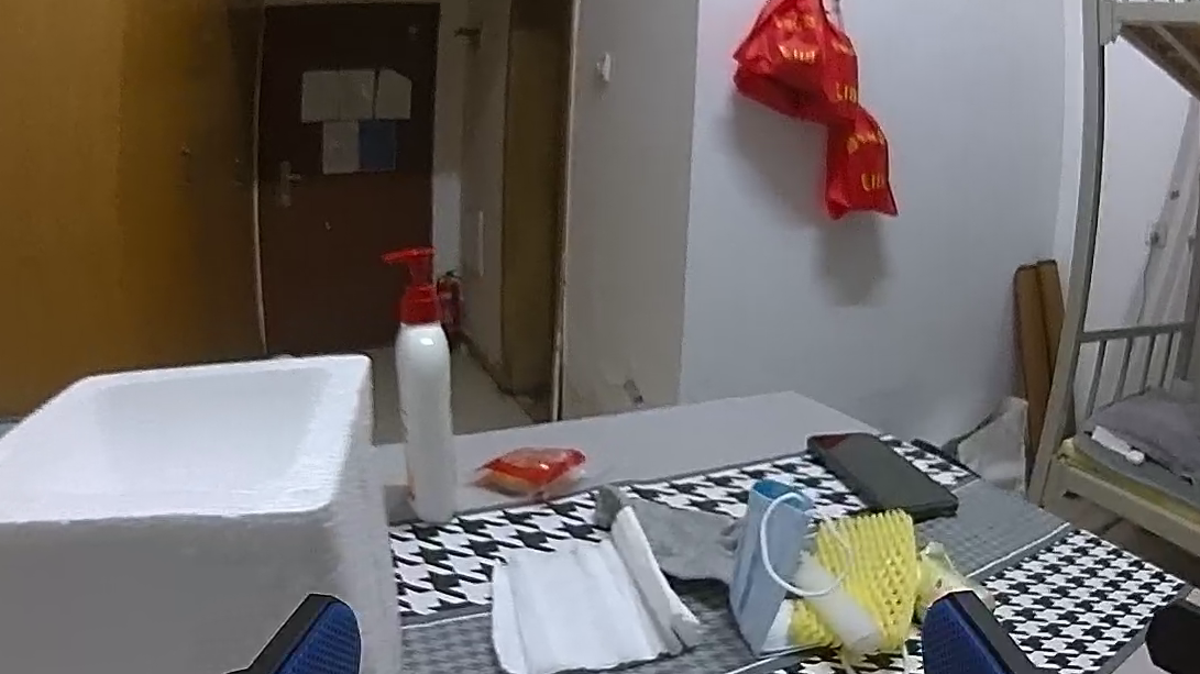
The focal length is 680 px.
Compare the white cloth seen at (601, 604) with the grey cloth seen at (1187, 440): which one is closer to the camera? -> the white cloth
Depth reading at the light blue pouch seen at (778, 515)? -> 0.346 meters
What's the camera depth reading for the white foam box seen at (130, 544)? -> 0.160 meters
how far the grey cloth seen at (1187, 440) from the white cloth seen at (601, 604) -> 1.648 meters
